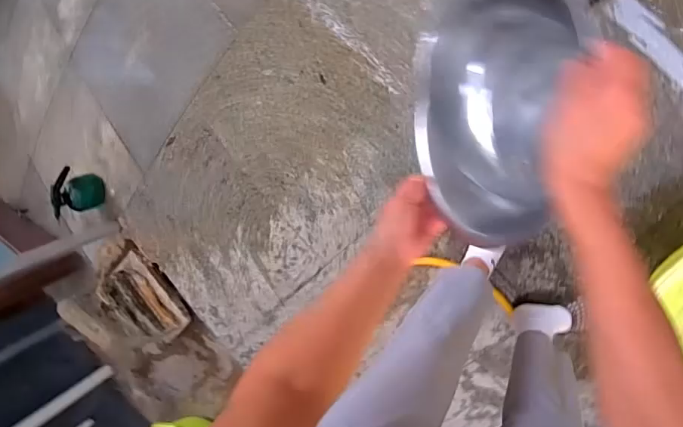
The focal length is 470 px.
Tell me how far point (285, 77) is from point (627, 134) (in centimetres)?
96.0

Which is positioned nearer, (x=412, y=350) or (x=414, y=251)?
(x=414, y=251)

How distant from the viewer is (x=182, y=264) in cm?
148.5

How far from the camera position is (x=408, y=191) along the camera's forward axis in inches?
23.77

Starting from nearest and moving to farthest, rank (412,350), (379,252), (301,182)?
1. (379,252)
2. (412,350)
3. (301,182)

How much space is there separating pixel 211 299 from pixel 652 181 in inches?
51.35

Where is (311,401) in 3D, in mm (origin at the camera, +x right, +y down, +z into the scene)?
(-31, 172, 399)

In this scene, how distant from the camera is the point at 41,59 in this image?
62.84 inches

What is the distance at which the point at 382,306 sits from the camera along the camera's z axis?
51.9 cm

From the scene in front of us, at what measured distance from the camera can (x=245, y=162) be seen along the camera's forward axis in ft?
4.16

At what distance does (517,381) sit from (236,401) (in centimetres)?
61.2

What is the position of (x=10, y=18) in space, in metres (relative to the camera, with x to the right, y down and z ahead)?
(-1.736, -0.885, 1.770)

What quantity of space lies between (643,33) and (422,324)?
740 millimetres

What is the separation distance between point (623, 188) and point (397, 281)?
683 mm

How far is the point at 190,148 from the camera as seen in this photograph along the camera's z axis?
1.33 metres

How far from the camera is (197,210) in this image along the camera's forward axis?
4.540 feet

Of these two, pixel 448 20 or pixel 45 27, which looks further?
pixel 45 27

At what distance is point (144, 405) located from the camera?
1.92m

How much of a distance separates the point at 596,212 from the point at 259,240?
43.25 inches

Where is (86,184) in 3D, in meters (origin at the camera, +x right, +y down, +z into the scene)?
(-0.912, -0.068, 1.474)

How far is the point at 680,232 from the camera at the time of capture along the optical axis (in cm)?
86.9

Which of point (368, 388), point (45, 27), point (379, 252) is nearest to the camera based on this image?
point (379, 252)

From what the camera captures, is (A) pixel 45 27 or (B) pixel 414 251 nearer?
(B) pixel 414 251
